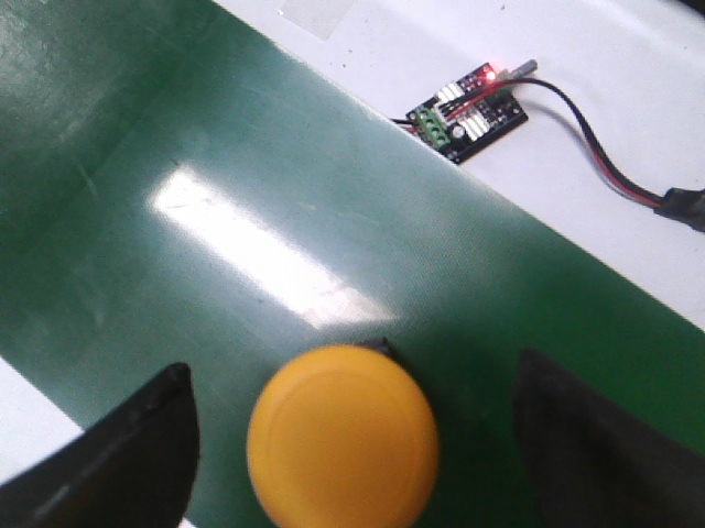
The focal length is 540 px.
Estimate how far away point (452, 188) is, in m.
0.191
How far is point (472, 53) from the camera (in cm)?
27.5
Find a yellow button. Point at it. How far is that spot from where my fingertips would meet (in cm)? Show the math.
Where the fingertips would meet: pixel (362, 400), depth: about 11.7 cm
Yellow button: pixel (344, 437), depth: about 11.4 cm
Ahead = object depth - fingertip depth = 11.4 - 11.7 = -0.3 cm
Right of the fingertips: about -0.4 cm
Down from the fingertips: about 0.7 cm
Straight-line distance = sqrt(ahead^2 + right^2 + down^2) = sqrt((-0.3)^2 + (-0.4)^2 + 0.7^2) = 0.9 cm
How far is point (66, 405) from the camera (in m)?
0.186
